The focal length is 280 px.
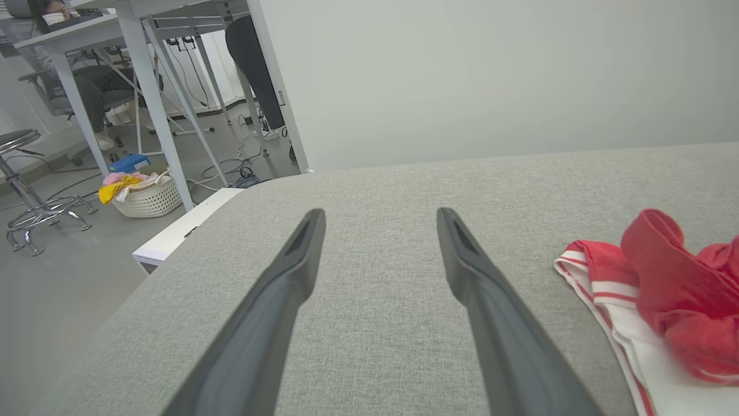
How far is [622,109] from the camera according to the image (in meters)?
0.569

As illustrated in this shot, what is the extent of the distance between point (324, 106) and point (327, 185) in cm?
31.6

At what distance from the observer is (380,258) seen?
0.908 ft

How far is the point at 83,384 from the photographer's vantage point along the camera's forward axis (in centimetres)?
22.4

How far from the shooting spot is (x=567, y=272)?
222 mm

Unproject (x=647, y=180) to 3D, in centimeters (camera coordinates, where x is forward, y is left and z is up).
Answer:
(31.1, -31.8, 1.9)

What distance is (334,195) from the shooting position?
404 millimetres

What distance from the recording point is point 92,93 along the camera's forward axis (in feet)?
5.841

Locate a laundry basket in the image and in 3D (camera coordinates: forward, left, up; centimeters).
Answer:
(147, 197), at (118.3, 95.7, 0.0)

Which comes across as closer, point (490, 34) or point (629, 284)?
point (629, 284)

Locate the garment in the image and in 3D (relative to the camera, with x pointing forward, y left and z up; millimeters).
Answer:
(676, 300), at (155, -179, -61)

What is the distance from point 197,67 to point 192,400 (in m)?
3.016

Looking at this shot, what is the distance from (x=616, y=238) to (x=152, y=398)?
1.331ft

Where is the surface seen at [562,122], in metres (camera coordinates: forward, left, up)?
(0.604, -0.419, 0.164)

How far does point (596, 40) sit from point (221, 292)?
28.94 inches

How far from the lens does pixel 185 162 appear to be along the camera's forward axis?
1.874 meters

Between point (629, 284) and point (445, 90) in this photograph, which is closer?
point (629, 284)

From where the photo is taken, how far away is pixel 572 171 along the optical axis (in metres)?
0.357
